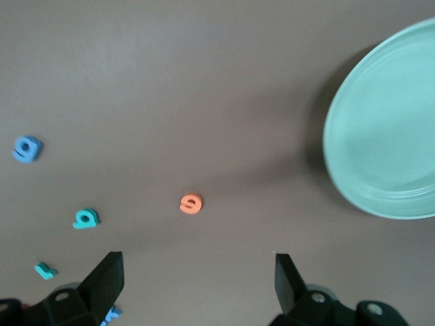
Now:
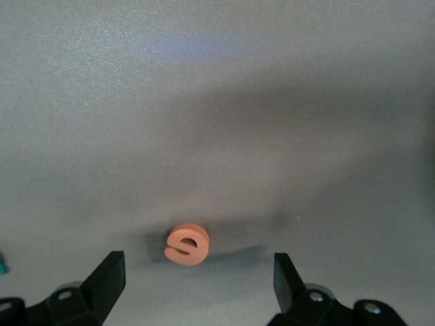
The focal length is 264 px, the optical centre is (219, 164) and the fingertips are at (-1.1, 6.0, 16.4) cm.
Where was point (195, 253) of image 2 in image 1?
[194, 206]
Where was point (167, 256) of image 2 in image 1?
[181, 209]
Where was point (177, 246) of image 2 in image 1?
[186, 203]
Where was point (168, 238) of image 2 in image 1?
[181, 199]
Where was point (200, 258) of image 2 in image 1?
[197, 209]
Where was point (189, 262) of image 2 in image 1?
[192, 211]
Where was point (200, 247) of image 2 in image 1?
[197, 204]
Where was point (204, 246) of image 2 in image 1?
[199, 203]
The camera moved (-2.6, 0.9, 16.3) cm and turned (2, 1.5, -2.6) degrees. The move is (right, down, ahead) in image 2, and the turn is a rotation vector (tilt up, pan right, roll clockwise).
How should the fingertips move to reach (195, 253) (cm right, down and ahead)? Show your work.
In image 1: (194, 206)
Lens distortion: small
Corrected for the turn = (194, 206) rotated by (-2, -1.5, 2.6) degrees = (185, 214)
Parallax in y = 214 - 253 = -39 px
Pixels from centre = 214 - 164 = 50 px
Depth = (focal length * move down - pixels from centre * move ahead) / parallax = (264 * 0.9 - 50 * 16.3) / (-39) = (237.6 - 815) / (-39) = -577.4 / (-39) = 14.8 cm
Right of the camera = (x - centre x) * depth / focal length = (195 - 219) * 14.8 / 264 = -1.3 cm
Down from the camera = (y - centre y) * depth / focal length = (253 - 164) * 14.8 / 264 = 5.0 cm
Offset = (right, down, depth) - fingertips = (-1.3, 5.0, 14.8) - (-1.1, 6.0, 16.4) = (-0.2, -1.0, -1.6) cm
Between the fingers? maybe
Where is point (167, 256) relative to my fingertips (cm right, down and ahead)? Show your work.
In image 1: (181, 209)
Lens distortion: small
Corrected for the turn = (181, 209) rotated by (-2, -1.5, 2.6) degrees = (171, 217)
Parallax in y = 217 - 256 = -39 px
Pixels from centre = 217 - 164 = 53 px
Depth = (focal length * move down - pixels from centre * move ahead) / parallax = (264 * 0.9 - 53 * 16.3) / (-39) = (237.6 - 863.9) / (-39) = -626.3 / (-39) = 16.1 cm
Right of the camera = (x - centre x) * depth / focal length = (167 - 219) * 16.1 / 264 = -3.2 cm
Down from the camera = (y - centre y) * depth / focal length = (256 - 164) * 16.1 / 264 = 5.6 cm
Offset = (right, down, depth) - fingertips = (-3.2, 5.6, 16.1) - (-1.1, 6.0, 16.4) = (-2.1, -0.4, -0.3) cm
Between the fingers? maybe
